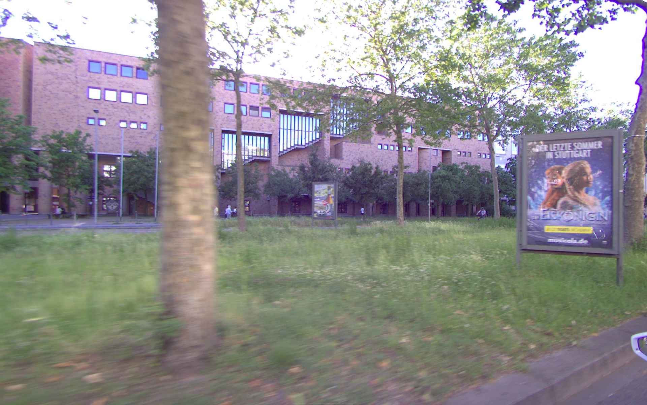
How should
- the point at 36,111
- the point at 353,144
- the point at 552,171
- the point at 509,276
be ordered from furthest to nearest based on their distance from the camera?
the point at 353,144 → the point at 36,111 → the point at 552,171 → the point at 509,276

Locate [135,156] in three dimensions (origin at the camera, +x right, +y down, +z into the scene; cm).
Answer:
(-1958, -477, 3421)

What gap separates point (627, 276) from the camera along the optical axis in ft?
18.1

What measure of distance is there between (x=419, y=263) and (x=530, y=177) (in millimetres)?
2457

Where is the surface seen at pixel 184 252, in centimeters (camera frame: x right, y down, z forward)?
(-373, 121, 875)

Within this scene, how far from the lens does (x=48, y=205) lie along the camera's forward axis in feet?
137

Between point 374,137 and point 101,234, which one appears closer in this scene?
point 101,234

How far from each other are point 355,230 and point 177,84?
1422 cm

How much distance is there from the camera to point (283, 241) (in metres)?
11.6

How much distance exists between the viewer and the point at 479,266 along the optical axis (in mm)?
6302

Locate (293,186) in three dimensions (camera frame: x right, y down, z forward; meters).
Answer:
(-4.34, -2.44, 44.71)

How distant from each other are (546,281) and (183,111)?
203 inches

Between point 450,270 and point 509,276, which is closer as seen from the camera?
point 509,276

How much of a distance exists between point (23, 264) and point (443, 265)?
8.31 metres

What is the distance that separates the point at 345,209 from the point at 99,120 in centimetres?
3913

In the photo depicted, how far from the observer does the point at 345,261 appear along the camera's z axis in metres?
6.12

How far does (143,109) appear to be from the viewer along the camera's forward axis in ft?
7.73

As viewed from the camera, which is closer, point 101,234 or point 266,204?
point 101,234

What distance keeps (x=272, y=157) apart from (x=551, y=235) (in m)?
47.3

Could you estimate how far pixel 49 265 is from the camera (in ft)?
22.8

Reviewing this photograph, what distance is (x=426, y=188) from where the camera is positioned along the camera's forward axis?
3853cm

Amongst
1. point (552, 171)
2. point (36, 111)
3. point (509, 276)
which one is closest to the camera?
point (509, 276)

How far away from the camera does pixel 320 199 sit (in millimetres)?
17935
